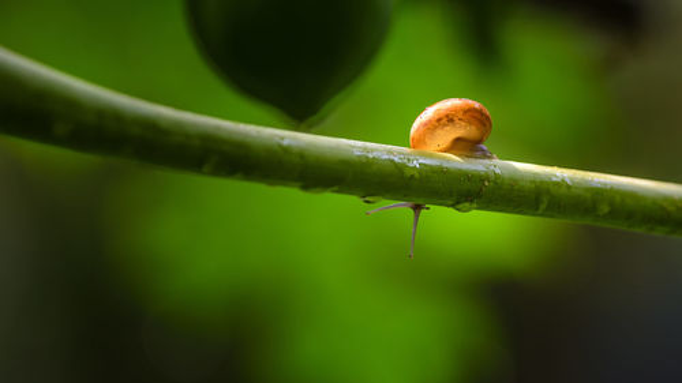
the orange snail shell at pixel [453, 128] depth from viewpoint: 160 mm
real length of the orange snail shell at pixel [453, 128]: 14 mm
